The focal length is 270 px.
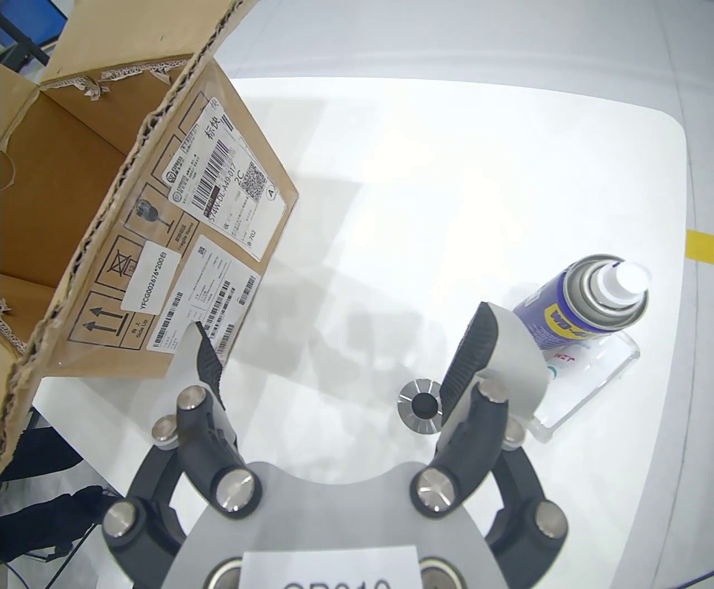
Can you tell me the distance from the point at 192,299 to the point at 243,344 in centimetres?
8.6

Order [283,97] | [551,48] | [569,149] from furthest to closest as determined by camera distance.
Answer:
[551,48]
[283,97]
[569,149]

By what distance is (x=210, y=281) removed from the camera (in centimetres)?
23.8

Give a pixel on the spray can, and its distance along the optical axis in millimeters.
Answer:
[584, 307], 133 millimeters

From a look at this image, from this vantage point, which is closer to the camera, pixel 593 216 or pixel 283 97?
pixel 593 216

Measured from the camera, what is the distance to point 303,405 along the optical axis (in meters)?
0.261

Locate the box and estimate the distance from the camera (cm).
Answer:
(194, 234), 21.0 cm

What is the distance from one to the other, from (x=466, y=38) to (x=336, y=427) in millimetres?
1691

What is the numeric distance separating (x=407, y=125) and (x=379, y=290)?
0.207 meters

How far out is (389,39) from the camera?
127.0 cm

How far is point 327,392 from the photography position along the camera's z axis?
0.850 feet

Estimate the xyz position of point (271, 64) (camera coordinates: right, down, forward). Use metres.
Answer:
(-0.428, -1.266, 1.422)

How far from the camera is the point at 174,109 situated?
6.55 inches

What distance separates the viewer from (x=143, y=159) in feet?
0.526

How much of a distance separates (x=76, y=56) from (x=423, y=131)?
382 millimetres

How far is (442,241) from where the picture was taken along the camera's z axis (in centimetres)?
26.9

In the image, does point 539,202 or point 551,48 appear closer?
point 539,202

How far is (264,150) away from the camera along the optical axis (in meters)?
0.245

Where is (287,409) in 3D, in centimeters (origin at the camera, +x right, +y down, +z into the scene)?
(-6.0, 11.4, 26.4)
